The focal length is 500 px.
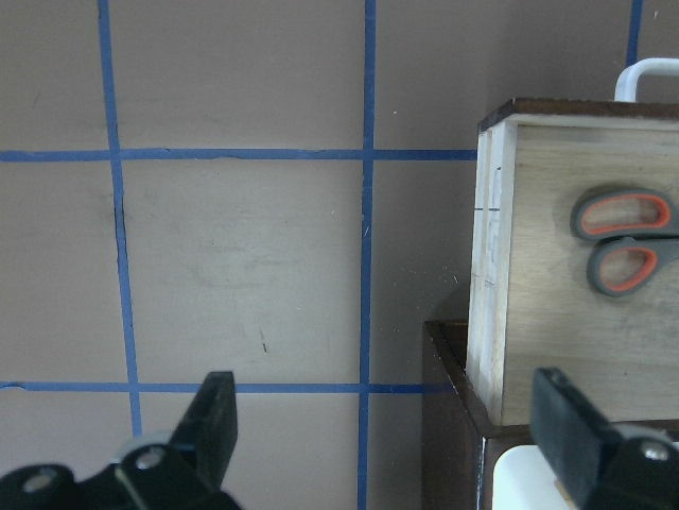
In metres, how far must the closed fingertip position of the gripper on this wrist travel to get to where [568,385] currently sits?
0.055

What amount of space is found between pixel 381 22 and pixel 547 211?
229mm

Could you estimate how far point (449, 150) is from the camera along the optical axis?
1.543 feet

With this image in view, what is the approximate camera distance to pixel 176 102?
0.461 metres

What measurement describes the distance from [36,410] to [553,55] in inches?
24.60

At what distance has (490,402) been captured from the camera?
0.329m

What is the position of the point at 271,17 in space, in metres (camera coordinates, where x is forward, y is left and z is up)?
(0.448, 0.070, 0.213)

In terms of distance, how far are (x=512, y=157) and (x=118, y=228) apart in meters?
0.372

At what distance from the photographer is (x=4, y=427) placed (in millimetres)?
523

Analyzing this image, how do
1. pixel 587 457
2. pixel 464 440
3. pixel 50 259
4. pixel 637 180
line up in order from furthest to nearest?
pixel 50 259 > pixel 637 180 > pixel 464 440 > pixel 587 457

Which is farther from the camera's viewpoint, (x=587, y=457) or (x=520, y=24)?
(x=520, y=24)

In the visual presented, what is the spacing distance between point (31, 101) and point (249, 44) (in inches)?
8.36

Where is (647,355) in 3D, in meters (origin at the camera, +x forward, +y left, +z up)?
(0.373, -0.226, -0.077)

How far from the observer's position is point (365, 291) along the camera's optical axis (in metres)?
0.496

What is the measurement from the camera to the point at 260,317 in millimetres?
500

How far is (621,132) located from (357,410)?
35.4cm

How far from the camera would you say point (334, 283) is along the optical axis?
49.4 cm

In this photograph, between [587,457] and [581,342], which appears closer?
[587,457]

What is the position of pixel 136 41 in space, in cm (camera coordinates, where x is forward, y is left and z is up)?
(45.1, 19.3, 19.3)

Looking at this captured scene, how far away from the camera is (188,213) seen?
481 mm

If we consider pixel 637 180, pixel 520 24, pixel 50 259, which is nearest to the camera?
pixel 637 180

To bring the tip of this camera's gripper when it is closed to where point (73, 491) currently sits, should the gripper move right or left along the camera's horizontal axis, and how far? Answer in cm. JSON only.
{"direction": "left", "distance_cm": 6.4}

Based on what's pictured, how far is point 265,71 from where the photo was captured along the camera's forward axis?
456mm

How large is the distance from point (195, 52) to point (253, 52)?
0.172 ft

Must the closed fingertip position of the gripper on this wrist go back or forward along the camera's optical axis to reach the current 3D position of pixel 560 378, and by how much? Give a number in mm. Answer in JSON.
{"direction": "back", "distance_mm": 27}

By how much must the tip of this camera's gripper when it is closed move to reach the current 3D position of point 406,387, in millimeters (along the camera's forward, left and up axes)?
(355, -49, -100)

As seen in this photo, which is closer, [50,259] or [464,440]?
[464,440]
